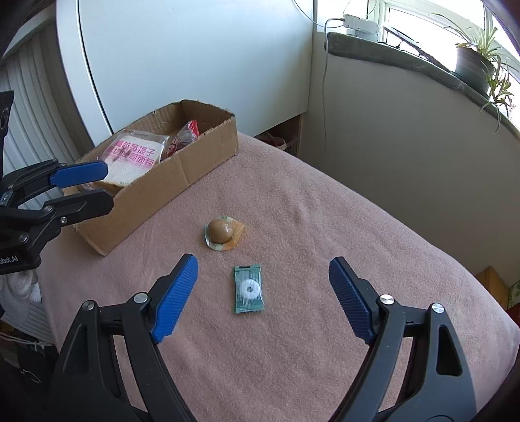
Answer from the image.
- From where this photo was taken, how far away is the round white snack at (250,289) (centimetres)?
- Roughly 16 cm.
- the round white snack at (250,289) how wide
Use centimetres.
- About 2 cm, judging by the image.
- From where this photo was taken, how far away is the cardboard box at (138,201) (centimetres)?
- The cardboard box at (138,201) sits about 19 cm away.
- need distance the cardboard box at (138,201) to the round white snack at (250,289)
Use centimetres.
- It's about 15 cm.
